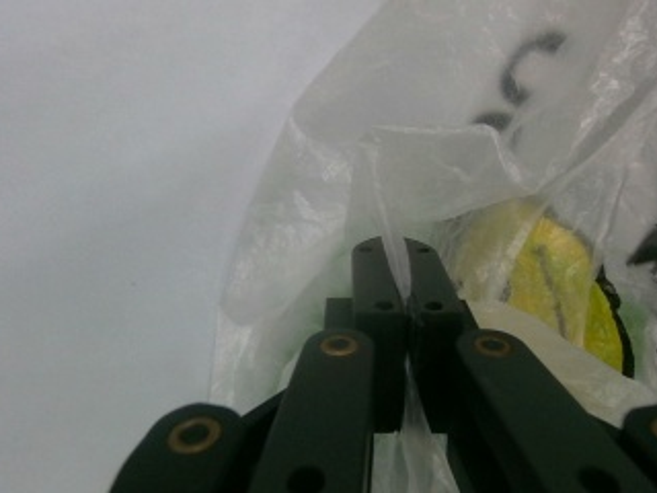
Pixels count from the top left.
| nearest to cam (point (x=465, y=305)|point (x=212, y=187)) | point (x=465, y=305) |
| camera-nearest of point (x=122, y=342) and point (x=380, y=278) | point (x=380, y=278) |
| point (x=341, y=120) / point (x=462, y=321) distance | 14.8 centimetres |
| point (x=296, y=153) depth estimate | 19.6 centimetres |
| point (x=341, y=120) observed depth | 20.7 centimetres |
| distance from camera to point (x=462, y=321) | 8.0 centimetres |
